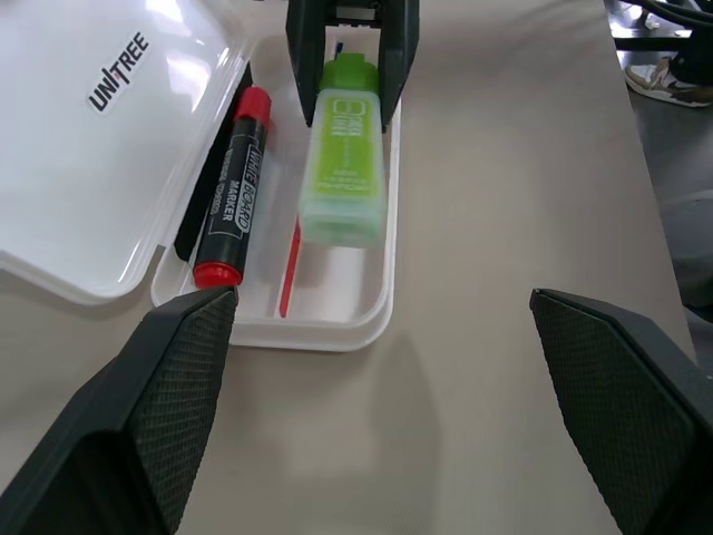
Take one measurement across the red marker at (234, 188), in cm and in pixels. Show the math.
True size ≈ 1.7 cm
Edges: (216, 185), (256, 192)
Size in the image = sqrt((256 - 216)^2 + (192 - 185)^2) = 41 px
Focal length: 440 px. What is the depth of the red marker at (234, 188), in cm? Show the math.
Distance = focal length * true size / size in the image = 440 * 1.7 / 41 = 18.2 cm
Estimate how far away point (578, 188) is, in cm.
20.0
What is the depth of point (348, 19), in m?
0.18
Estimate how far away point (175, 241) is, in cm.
17.9
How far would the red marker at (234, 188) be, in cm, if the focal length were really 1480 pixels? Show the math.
Distance = focal length * true size / size in the image = 1480 * 1.7 / 41 = 61.4 cm
